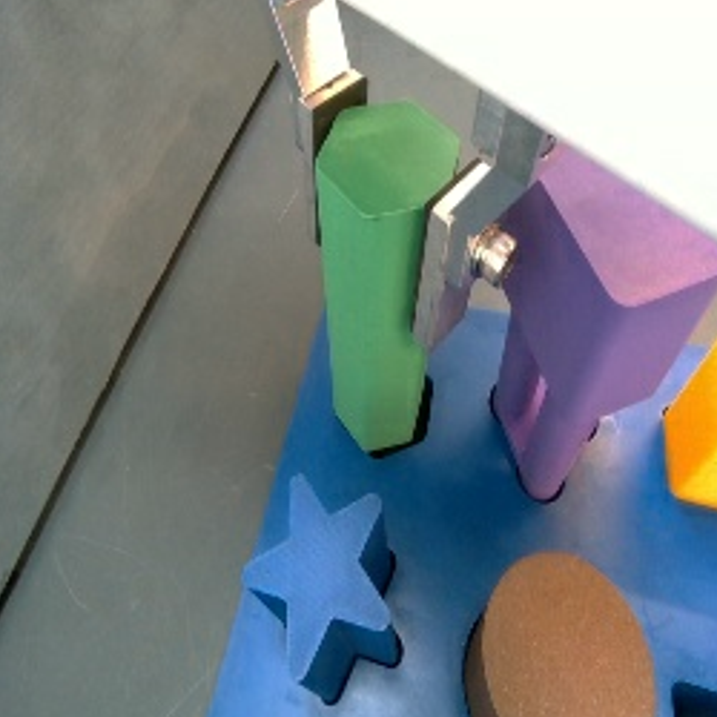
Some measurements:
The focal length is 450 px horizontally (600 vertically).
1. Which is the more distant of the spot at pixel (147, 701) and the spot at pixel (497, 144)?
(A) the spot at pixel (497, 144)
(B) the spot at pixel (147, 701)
(B) the spot at pixel (147, 701)
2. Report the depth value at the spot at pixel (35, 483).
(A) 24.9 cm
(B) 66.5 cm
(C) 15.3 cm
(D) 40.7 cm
(A) 24.9 cm
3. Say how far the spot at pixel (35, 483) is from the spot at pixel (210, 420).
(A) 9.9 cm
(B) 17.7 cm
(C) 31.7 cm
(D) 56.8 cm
(A) 9.9 cm
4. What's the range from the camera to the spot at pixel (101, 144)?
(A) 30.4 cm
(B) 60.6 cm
(A) 30.4 cm
